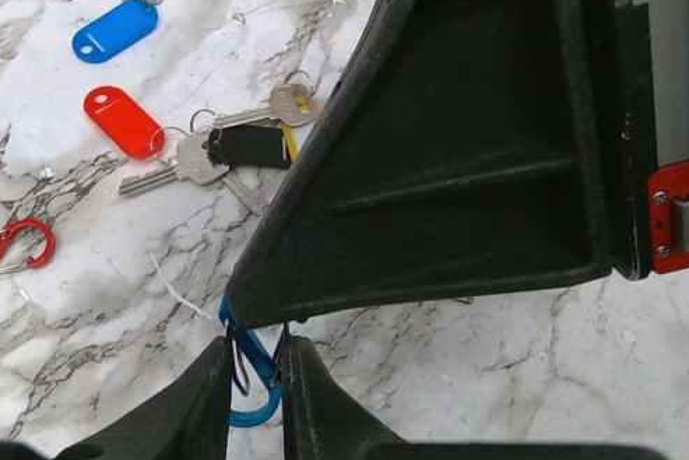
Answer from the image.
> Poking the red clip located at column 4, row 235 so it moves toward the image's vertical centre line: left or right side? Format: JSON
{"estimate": "left"}
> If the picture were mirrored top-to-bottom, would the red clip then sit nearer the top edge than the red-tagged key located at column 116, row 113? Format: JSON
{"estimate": "yes"}
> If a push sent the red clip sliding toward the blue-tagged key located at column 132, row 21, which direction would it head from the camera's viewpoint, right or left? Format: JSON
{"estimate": "right"}
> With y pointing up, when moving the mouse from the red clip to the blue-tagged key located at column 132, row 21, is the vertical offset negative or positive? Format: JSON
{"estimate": "positive"}
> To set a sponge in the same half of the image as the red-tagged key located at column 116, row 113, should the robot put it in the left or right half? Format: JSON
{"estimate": "left"}
